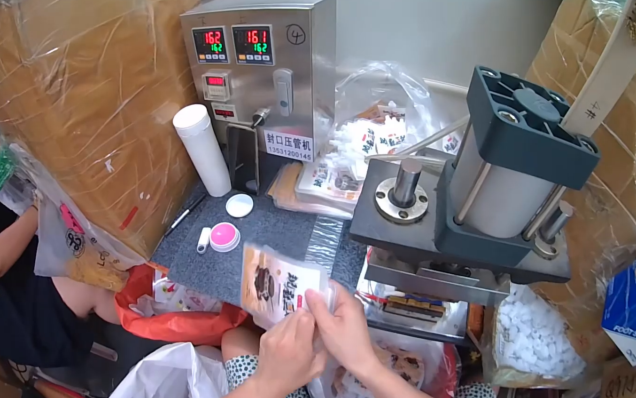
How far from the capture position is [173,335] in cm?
56.8

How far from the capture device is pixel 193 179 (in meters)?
0.651

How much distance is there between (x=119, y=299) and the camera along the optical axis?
0.565m

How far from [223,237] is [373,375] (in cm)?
38.0

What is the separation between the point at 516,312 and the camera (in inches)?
14.84

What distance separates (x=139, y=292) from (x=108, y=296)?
0.635ft

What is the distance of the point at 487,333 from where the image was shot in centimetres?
35.5

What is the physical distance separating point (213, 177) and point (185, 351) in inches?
14.71

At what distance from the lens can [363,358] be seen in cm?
27.4

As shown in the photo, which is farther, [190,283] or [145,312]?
[145,312]

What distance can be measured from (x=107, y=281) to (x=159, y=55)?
47.4 cm

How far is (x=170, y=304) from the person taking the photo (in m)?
0.674

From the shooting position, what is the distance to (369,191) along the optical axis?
11.14 inches

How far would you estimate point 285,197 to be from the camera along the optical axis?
605 mm

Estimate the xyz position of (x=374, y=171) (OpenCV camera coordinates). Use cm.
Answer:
(6.0, -2.9, 30.2)

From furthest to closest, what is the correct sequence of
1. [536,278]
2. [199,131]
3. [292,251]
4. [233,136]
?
1. [233,136]
2. [292,251]
3. [199,131]
4. [536,278]

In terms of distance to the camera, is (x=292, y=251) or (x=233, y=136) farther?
(x=233, y=136)

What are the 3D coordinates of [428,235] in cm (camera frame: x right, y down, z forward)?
(10.1, 3.3, 24.8)

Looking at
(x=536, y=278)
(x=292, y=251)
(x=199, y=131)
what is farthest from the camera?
(x=292, y=251)

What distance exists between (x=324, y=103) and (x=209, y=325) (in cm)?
58.0

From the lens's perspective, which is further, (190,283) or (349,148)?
(349,148)

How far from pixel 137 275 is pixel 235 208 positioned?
375mm

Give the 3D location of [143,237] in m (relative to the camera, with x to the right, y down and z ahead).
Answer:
(-0.335, 0.076, 0.480)
